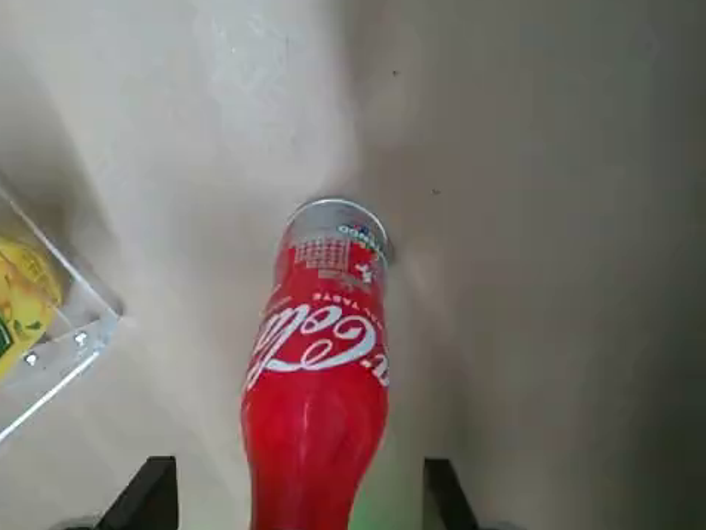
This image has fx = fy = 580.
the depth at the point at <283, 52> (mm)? 242
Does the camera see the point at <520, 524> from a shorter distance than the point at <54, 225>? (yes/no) no
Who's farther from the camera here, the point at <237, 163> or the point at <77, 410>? point at <77, 410>
